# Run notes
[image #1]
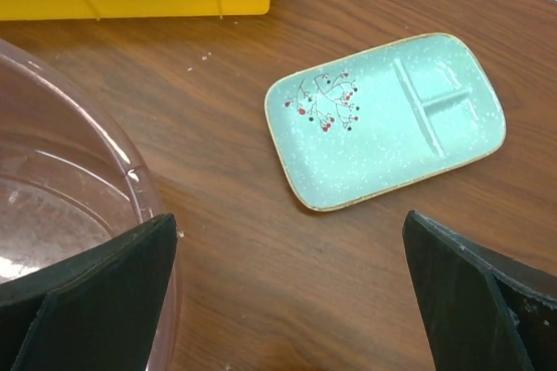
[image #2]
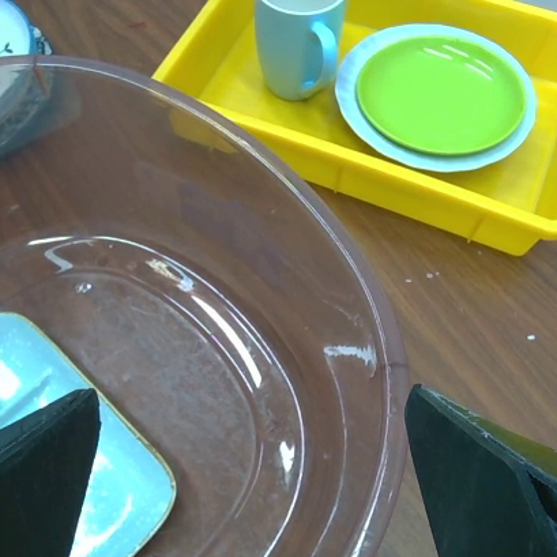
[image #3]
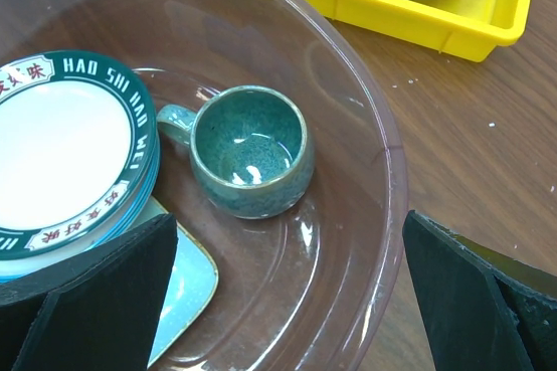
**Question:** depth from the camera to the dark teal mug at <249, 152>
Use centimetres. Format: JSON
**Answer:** {"result_cm": 39}

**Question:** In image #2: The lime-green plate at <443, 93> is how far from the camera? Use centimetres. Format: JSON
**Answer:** {"result_cm": 49}

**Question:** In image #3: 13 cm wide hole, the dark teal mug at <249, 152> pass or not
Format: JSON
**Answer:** {"result": true}

